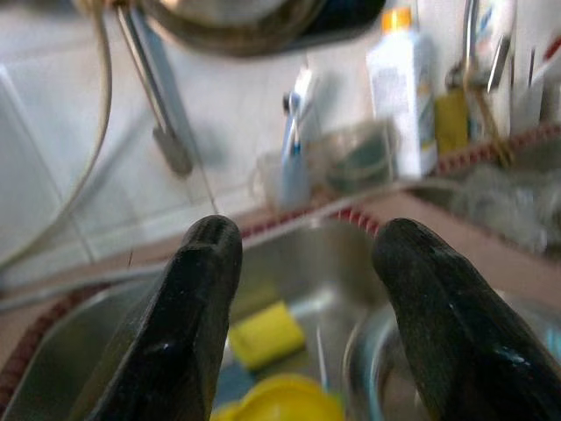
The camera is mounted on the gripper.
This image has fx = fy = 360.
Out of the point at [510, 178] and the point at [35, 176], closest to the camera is the point at [35, 176].
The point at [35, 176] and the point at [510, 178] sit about 71 cm from each other.
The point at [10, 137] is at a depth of 43 cm.
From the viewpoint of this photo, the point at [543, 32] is 56 cm away.
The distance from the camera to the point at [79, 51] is 42 cm.
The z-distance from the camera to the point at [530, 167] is 59 cm.
